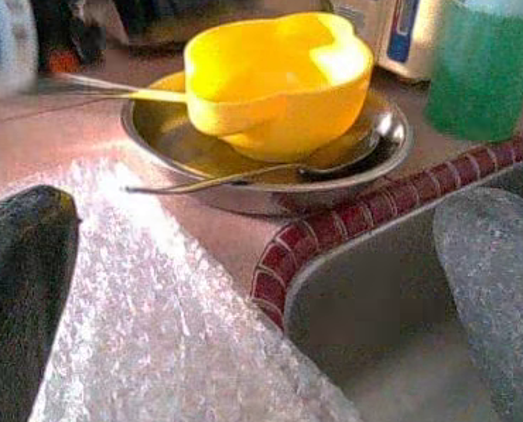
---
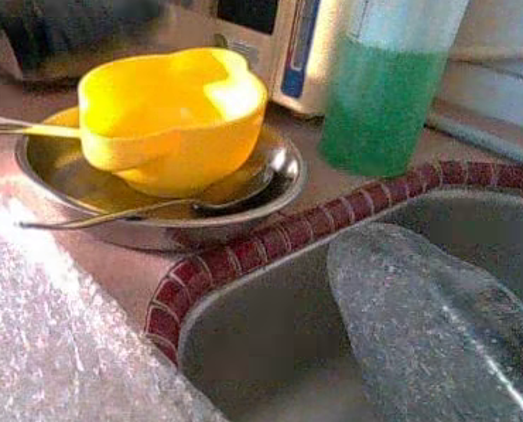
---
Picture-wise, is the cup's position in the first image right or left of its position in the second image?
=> Right
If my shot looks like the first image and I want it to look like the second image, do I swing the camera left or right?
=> Right
